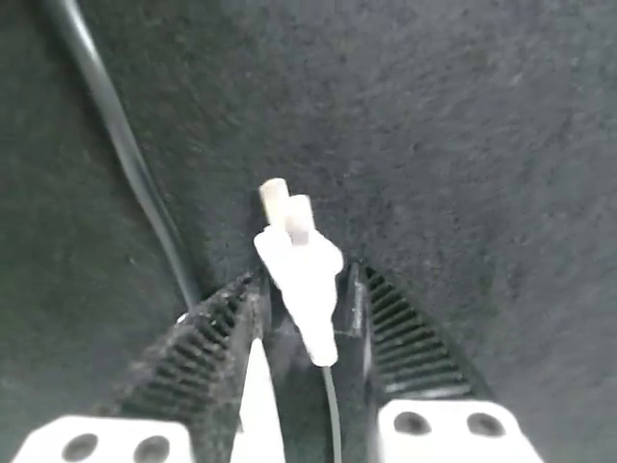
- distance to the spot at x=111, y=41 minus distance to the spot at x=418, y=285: -2.7 cm
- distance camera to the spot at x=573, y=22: 10.4 cm
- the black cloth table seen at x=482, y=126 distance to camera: 10.9 cm
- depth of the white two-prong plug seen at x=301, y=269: 11.3 cm
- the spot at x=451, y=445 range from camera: 7.1 cm
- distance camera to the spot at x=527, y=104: 10.9 cm
